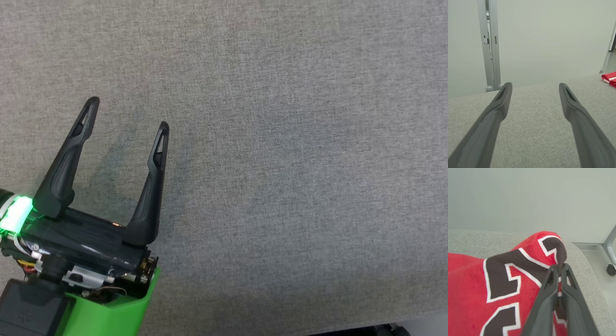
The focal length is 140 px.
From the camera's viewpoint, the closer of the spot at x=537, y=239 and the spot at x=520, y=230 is the spot at x=537, y=239.
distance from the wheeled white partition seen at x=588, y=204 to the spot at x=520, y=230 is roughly 13 inches
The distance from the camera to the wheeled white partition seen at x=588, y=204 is 23 inches.
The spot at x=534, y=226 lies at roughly 26 inches from the camera.
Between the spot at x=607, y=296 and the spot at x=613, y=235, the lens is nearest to the spot at x=607, y=296.
